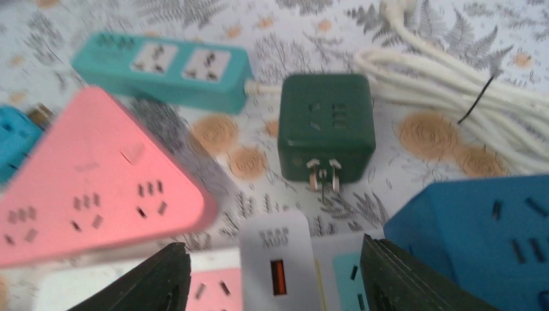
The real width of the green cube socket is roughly 54mm.
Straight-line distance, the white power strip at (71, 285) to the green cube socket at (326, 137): 168mm.
